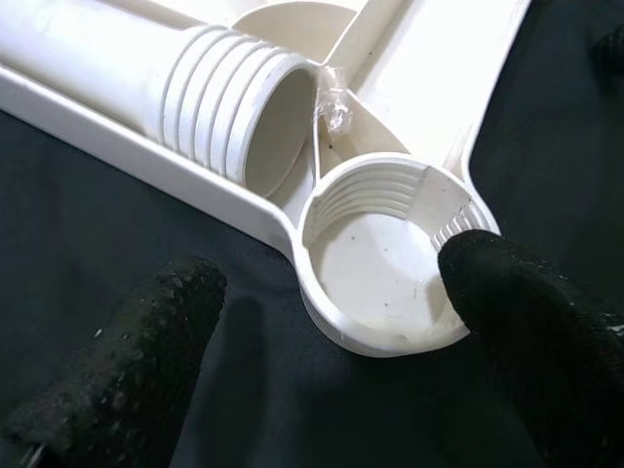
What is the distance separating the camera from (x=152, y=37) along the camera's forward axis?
11.9 cm

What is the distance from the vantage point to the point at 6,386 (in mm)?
118

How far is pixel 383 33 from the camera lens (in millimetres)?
190

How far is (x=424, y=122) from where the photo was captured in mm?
172

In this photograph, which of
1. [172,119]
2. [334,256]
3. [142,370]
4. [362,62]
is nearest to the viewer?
[142,370]

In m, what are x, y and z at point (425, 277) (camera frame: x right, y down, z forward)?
(0.038, 0.015, 0.139)

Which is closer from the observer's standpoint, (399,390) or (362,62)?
(399,390)

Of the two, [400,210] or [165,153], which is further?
[400,210]

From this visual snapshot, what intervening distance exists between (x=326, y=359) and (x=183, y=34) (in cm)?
10.7

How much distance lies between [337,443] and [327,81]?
118 millimetres

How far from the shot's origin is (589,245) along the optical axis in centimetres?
14.2

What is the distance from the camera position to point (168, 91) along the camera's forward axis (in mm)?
116

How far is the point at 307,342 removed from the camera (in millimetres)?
126

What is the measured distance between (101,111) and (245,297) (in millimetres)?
80

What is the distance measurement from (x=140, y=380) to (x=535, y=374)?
0.067m

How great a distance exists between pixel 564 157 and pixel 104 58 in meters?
0.167

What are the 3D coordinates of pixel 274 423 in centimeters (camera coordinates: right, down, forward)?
(-1.3, 5.7, 11.8)

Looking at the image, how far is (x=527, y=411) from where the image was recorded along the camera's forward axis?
0.241 feet

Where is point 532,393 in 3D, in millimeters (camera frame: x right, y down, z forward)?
(39, 29, 72)

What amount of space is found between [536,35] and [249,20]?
127 millimetres

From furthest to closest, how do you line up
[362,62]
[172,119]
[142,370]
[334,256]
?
[362,62] → [334,256] → [172,119] → [142,370]

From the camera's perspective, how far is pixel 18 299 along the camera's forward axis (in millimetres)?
127

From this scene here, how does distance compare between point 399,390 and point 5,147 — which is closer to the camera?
point 399,390
